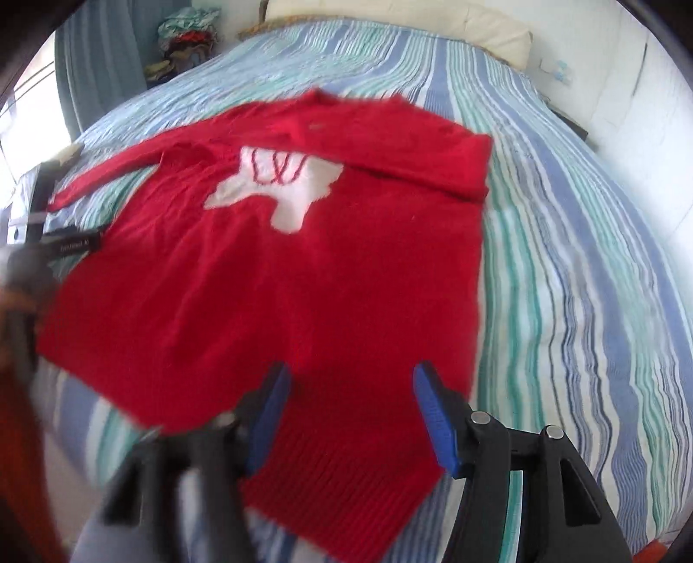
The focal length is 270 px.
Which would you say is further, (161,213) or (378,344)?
(161,213)

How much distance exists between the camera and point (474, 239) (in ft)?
0.61

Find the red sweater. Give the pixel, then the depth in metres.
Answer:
(268, 282), 0.155 metres

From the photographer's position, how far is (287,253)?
0.17m

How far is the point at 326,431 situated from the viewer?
0.12m

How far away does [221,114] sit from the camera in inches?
12.78

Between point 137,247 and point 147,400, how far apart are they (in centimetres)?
13.8

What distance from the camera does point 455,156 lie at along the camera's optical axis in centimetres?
25.3

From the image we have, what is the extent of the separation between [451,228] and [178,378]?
0.21 meters

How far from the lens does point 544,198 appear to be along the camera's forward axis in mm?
252

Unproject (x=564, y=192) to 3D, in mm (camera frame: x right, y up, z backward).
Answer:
(309, 154, -270)

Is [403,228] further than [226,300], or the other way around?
[403,228]

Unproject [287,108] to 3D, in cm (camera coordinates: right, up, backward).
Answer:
(-9.6, 29.3, -32.7)

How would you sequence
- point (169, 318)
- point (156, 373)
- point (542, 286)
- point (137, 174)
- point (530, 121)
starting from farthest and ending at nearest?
point (530, 121), point (137, 174), point (542, 286), point (169, 318), point (156, 373)

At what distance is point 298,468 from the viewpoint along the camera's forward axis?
10.3 centimetres

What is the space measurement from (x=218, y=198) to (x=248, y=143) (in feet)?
0.32

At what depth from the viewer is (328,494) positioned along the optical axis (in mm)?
97

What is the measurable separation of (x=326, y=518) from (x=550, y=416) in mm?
147
